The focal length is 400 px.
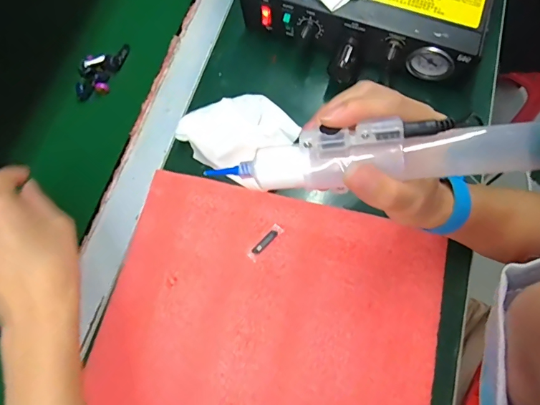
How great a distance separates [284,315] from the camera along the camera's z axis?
1.103 feet

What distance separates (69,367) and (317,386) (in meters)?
0.173

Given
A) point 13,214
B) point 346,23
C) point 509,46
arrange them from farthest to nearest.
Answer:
point 509,46 → point 346,23 → point 13,214

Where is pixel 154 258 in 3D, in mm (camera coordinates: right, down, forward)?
(-97, 47, 356)

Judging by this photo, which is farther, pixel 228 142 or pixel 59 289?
pixel 228 142

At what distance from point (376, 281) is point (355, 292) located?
0.020 metres

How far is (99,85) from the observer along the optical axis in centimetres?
41.1

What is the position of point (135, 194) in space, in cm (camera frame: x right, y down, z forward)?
(-12.3, -0.8, 38.7)

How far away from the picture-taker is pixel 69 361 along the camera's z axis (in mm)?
264

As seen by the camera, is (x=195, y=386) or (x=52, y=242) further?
(x=195, y=386)

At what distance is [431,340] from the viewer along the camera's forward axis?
322 millimetres

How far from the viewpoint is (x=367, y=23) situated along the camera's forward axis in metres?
0.352

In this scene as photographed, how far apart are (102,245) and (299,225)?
0.177 metres

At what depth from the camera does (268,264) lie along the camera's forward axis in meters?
0.348

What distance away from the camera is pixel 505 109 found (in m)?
1.107

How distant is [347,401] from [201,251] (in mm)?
168

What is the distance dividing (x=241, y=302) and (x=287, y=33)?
26.8 cm

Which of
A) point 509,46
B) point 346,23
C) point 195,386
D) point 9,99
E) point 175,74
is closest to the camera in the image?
point 195,386

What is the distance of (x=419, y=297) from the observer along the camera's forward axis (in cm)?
33.2

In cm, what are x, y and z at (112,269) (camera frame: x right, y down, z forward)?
(-13.8, 5.8, 37.4)

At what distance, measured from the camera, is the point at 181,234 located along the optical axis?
0.360 meters

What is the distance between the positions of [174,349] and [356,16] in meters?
0.327

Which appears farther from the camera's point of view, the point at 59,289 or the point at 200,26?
the point at 200,26
